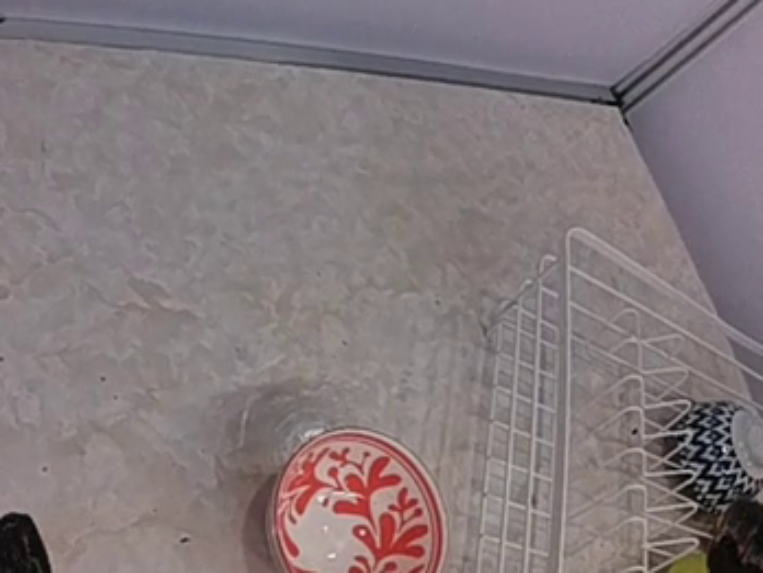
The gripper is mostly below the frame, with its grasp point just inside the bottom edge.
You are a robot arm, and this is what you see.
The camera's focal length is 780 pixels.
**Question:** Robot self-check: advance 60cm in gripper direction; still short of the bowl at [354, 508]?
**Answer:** nope

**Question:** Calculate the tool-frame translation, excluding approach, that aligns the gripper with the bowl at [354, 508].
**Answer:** left by 0.9cm, down by 29.5cm

